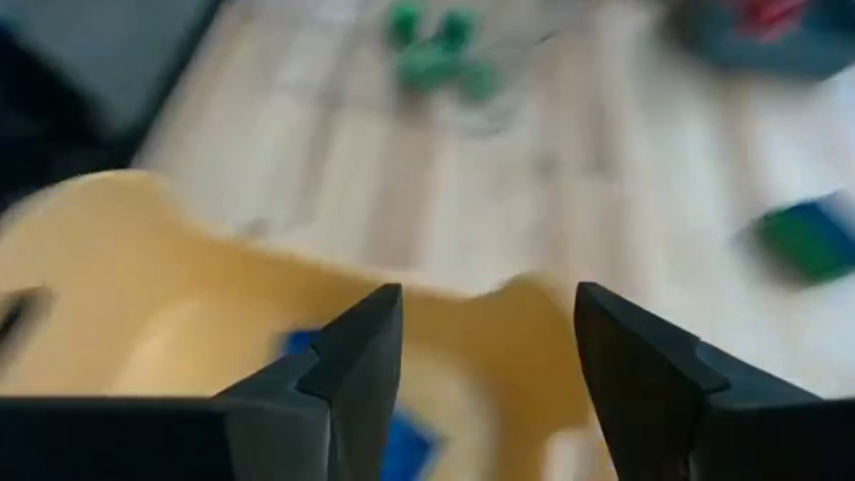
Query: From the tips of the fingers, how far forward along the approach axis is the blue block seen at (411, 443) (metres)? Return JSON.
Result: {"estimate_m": 0.109}
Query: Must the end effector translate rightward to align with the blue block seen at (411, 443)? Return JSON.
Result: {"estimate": false}
